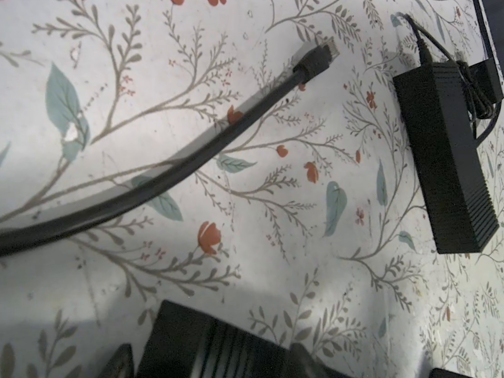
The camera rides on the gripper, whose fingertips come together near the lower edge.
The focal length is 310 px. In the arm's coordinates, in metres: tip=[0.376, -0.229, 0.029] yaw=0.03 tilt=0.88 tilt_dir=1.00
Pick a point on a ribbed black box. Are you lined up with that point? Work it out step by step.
Ribbed black box: at (430, 93)
Where the gripper would land, going straight down: (207, 364)
Error right in the image ≈ 0.202 m
Error up in the image ≈ 0.146 m
Image right, in the arm's axes = (cos(yaw), sin(yaw)) = (cos(0.03), sin(0.03)) = (1.000, 0.030)
Image up, in the arm's axes = (-sin(yaw), cos(yaw)) = (-0.030, 1.000)
Move = error right · image right + error up · image up = 0.202 · (1.000, 0.030) + 0.146 · (-0.030, 1.000) = (0.198, 0.152) m
New position = tip + move = (0.376, -0.229) + (0.198, 0.152) = (0.574, -0.077) m
Distance to move = √(0.198² + 0.152²) = 0.250 m
Lined up (within 0.02 m)? 0.250 ≥ 0.02, so no
